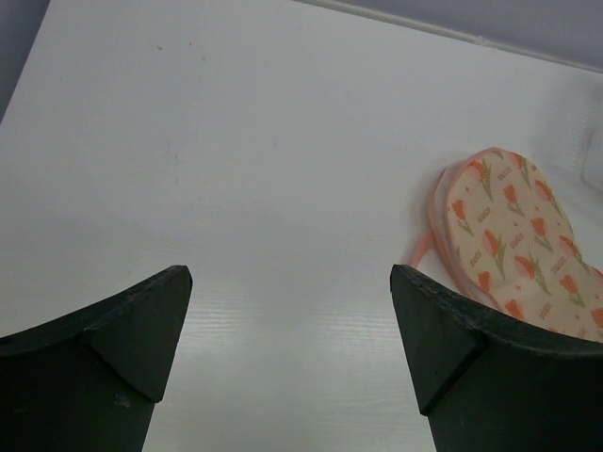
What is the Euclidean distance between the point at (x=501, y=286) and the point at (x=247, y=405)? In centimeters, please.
28.7 cm
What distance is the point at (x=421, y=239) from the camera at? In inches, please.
16.5 in.
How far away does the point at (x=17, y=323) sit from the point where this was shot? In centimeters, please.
It's roughly 31.1 cm from the lens.
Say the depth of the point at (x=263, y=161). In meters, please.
It's about 0.414 m away.
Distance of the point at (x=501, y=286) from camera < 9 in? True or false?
false
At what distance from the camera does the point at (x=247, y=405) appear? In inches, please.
Maybe 12.9 in.
